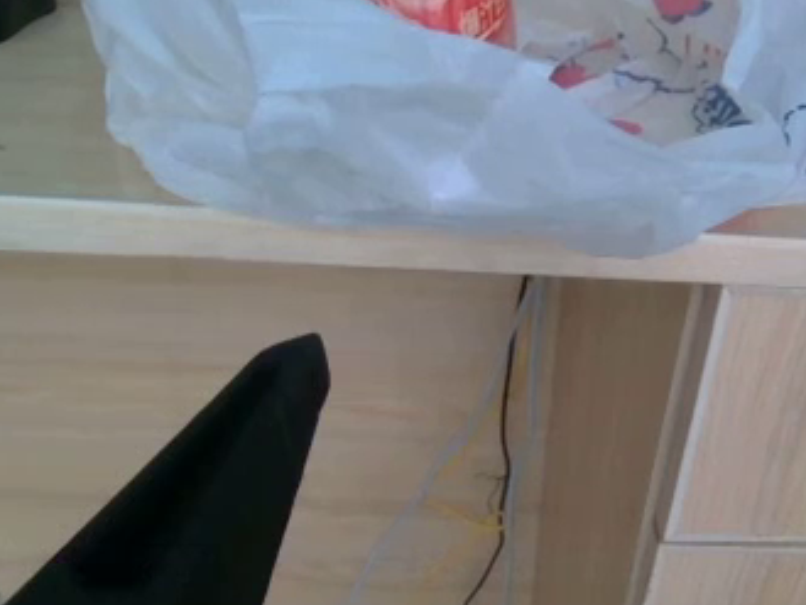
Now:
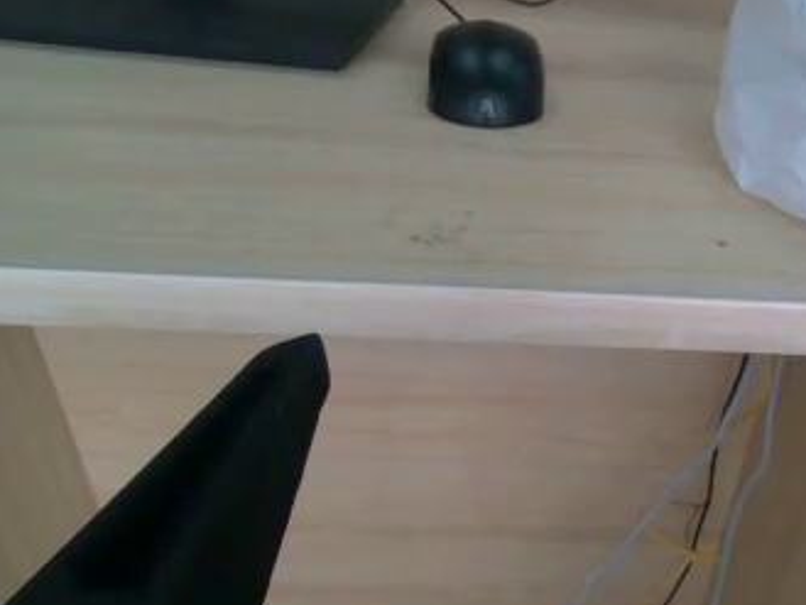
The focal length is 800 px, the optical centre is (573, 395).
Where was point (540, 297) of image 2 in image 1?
out of view
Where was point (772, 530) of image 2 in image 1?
[545, 503]
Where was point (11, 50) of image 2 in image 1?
out of view
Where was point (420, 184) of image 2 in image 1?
out of view
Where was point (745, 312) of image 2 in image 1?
out of view
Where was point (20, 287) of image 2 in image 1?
out of view
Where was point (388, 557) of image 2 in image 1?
hidden
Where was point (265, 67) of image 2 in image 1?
out of view
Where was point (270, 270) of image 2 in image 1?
out of view
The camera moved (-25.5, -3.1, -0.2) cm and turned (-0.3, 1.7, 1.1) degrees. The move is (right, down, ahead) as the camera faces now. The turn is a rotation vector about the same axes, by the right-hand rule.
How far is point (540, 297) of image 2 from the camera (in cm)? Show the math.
In image 1: out of view, so can't triangulate
Depth by eye ≈ 23.3 cm
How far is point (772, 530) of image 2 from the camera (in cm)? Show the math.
In image 1: (545, 503)
Lens distortion: small
Without the rotation = (545, 503) rotated by (0.3, -1.7, -1.1) degrees = (523, 500)
Disparity in x = 523 - 772 = -249 px
Pixels from centre = 523 - 573 = -50 px
Depth = (focal length · move right - pixels from centre · move ahead) / disparity = (800 · (-25.5) - (-50) · (-0.2)) / (-249) = (-20400 - 10) / (-249) = -20410 / (-249) = 82.0 cm
